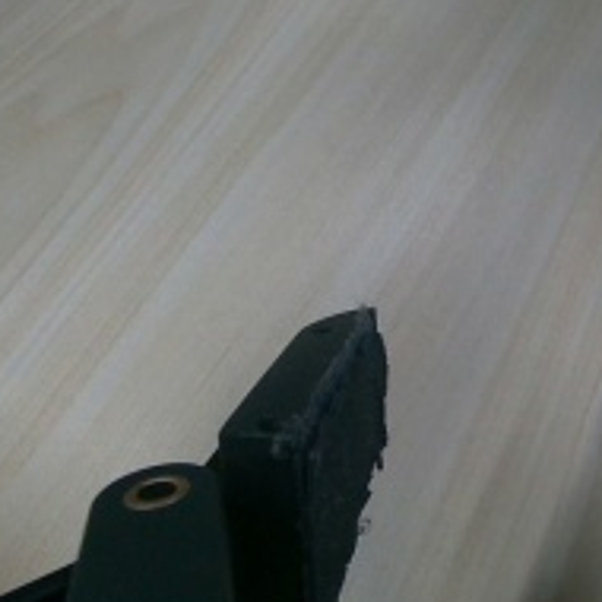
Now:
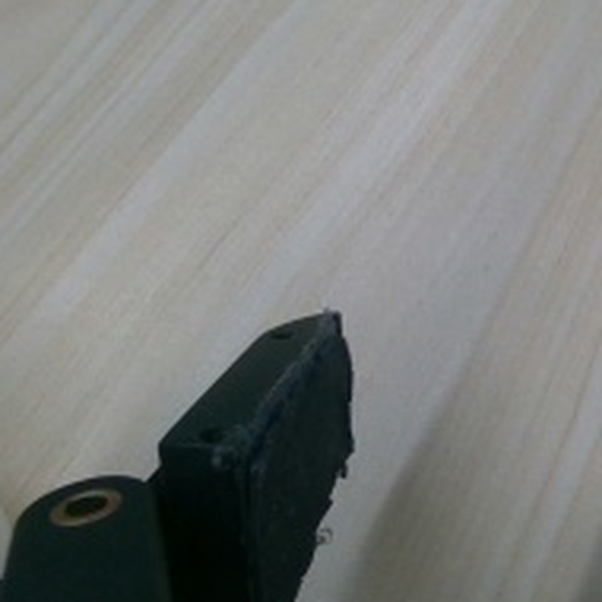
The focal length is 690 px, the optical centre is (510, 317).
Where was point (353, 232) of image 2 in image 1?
hidden
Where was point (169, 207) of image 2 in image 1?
[178, 322]
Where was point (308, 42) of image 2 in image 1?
[304, 157]
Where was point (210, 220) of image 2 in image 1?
[216, 333]
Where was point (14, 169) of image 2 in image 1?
[35, 290]
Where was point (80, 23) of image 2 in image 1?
[94, 146]
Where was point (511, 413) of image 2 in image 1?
[497, 512]
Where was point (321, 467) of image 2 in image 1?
on the gripper
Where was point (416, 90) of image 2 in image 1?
[404, 199]
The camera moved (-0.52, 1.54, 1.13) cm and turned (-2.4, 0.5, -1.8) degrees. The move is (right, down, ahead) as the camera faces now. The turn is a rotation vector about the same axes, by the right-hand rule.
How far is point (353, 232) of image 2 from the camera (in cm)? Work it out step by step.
Match in image 1: hidden, so can't triangulate
Depth by eye ≈ 14.5 cm
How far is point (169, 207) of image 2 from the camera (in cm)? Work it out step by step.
Match in image 1: (178, 322)
Lens distortion: small
Without the rotation = (178, 322) rotated by (2.4, -0.5, 1.8) degrees = (171, 282)
Disparity in y = 282 - 207 = 75 px
Pixels from centre = 282 - 317 = -35 px
Depth = (focal length * move down - pixels from centre * move ahead) / disparity = (690 * 1.54 - (-35) * 1.13) / 75 = (1062.6 - (-39.55)) / 75 = 1102.15 / 75 = 14.7 cm
